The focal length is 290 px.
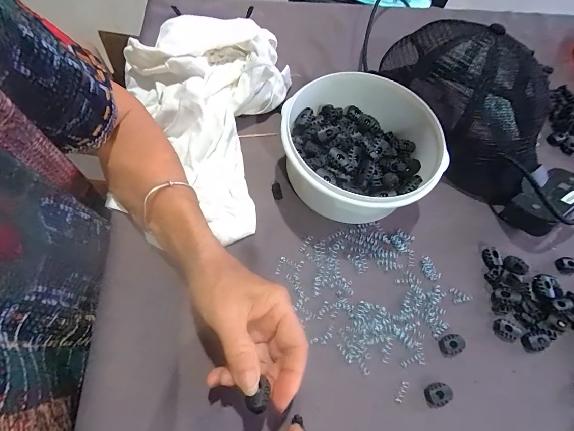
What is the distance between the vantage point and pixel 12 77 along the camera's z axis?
0.634 ft

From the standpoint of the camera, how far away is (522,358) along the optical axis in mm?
284

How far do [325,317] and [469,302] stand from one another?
154mm

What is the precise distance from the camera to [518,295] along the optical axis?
0.297 m

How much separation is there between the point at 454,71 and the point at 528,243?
0.230 m

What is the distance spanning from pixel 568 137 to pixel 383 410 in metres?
0.432

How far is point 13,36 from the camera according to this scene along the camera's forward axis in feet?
0.604

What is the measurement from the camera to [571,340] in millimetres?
293

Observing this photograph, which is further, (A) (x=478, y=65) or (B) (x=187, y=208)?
(A) (x=478, y=65)

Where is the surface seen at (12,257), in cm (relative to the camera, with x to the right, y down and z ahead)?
(-17.6, 2.7, 18.8)

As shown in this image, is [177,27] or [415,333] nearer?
[415,333]

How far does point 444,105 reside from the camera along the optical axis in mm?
436

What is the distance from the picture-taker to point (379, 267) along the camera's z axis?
31.0 cm

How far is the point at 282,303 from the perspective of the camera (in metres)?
0.228

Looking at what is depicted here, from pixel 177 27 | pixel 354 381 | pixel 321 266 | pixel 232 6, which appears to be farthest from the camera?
pixel 232 6

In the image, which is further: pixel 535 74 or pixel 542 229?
pixel 535 74

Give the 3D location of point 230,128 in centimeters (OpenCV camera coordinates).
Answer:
(-6.6, -10.1, 34.0)

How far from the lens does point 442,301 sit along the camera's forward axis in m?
0.298

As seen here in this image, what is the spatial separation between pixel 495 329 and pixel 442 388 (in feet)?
0.285

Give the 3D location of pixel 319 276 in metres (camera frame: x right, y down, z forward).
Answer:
(0.033, 0.062, 0.299)

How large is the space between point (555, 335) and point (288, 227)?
28.7cm

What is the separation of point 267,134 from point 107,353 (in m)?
0.285

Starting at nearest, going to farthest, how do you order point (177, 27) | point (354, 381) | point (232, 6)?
point (354, 381)
point (177, 27)
point (232, 6)
